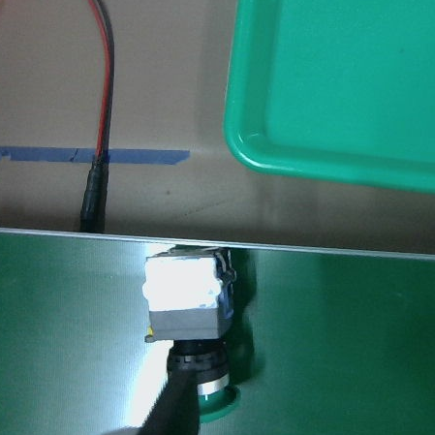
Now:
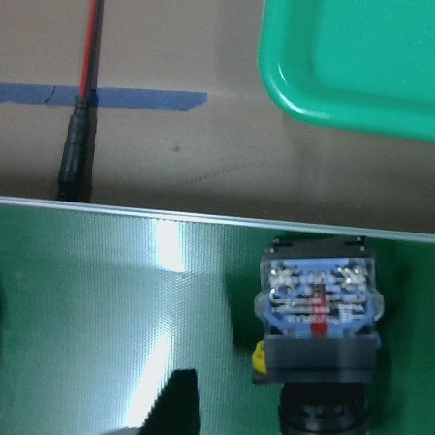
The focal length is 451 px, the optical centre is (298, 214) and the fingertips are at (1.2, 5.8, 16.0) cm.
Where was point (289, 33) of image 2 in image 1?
[245, 109]
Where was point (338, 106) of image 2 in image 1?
[282, 159]
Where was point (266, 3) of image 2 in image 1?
[228, 89]
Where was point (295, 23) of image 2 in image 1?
[249, 102]
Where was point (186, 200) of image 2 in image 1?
[176, 229]
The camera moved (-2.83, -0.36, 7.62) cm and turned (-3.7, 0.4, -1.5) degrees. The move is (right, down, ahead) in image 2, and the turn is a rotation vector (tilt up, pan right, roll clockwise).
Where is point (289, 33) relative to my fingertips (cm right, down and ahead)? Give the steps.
In image 1: (245, 109)
Lens distortion: small
With the camera's turn undone = (245, 109) rotated by (3.7, -0.4, 1.5) degrees = (244, 76)
Shift in x = 244 - 289 = -45 px
Pixels from centre = 244 - 298 = -54 px
Depth = (focal length × move right - pixels from centre × move ahead) / shift = (451 × (-2.83) - (-54) × 7.62) / (-45) = (-1276.33 - (-411.48)) / (-45) = -864.85 / (-45) = 19.2 cm
Right of the camera = (x - centre x) × depth / focal length = (289 - 298) × 19.2 / 451 = -0.4 cm
Down from the camera = (y - centre y) × depth / focal length = (33 - 214) × 19.2 / 451 = -7.7 cm
From the fingertips = (right, down, depth) - fingertips = (-0.4, -7.7, 19.2) - (1.2, 5.8, 16.0) = (-1.6, -13.5, 3.2) cm
Would closing now pinch that exact spot? no
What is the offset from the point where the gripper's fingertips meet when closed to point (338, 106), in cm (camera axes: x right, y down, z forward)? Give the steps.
In image 1: (282, 159)
Lens distortion: small
With the camera's turn undone = (282, 159) rotated by (3.7, -0.4, 1.5) degrees = (281, 129)
Shift in x = 281 - 338 = -57 px
Pixels from centre = 281 - 298 = -17 px
Depth = (focal length × move right - pixels from centre × move ahead) / shift = (451 × (-2.83) - (-17) × 7.62) / (-57) = (-1276.33 - (-129.54)) / (-57) = -1146.79 / (-57) = 20.1 cm
Right of the camera = (x - centre x) × depth / focal length = (338 - 298) × 20.1 / 451 = 1.8 cm
Down from the camera = (y - centre y) × depth / focal length = (106 - 214) × 20.1 / 451 = -4.8 cm
From the fingertips = (right, down, depth) - fingertips = (1.8, -4.8, 20.1) - (1.2, 5.8, 16.0) = (0.6, -10.6, 4.1) cm
Would closing now pinch that exact spot? no
